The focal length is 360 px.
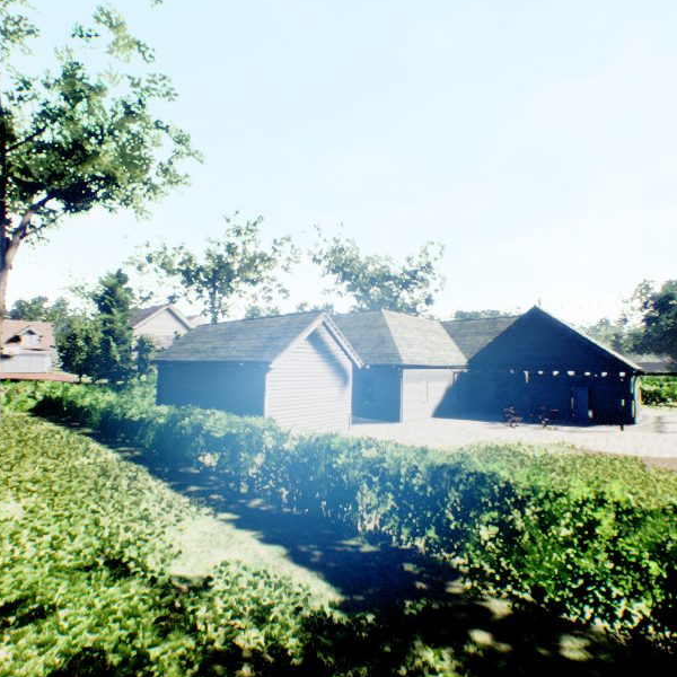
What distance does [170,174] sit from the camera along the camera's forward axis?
28.0 meters

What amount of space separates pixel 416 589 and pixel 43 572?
5197 millimetres

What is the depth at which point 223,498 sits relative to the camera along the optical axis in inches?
345

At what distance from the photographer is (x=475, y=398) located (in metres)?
28.6

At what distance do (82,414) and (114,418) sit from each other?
16.7 feet

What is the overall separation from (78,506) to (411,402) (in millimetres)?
17792

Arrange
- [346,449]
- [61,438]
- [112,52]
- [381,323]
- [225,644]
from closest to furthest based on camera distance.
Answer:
[225,644]
[346,449]
[61,438]
[112,52]
[381,323]

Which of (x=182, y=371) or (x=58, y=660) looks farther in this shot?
(x=182, y=371)

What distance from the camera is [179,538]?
6.46m

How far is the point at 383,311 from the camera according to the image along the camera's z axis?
28.8 m

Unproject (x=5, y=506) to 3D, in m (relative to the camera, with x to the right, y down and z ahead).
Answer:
(-6.41, 3.23, 6.89)

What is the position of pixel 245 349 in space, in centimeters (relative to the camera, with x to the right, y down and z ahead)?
(-411, 49, 1590)

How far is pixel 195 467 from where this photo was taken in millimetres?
10971

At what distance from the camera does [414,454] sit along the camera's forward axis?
6905mm

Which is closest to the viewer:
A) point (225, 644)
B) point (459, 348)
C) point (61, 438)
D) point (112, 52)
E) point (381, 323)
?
point (225, 644)

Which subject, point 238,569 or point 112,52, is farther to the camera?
point 112,52

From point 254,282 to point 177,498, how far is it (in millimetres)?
28041

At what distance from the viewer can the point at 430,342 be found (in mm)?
28401

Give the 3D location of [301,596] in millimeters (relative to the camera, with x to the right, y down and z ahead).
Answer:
(-519, 3643, 5108)

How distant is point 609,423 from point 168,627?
26.7 metres

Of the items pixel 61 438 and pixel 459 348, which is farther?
pixel 459 348

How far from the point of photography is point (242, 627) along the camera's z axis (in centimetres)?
427

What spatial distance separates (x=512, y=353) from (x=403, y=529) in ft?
76.5
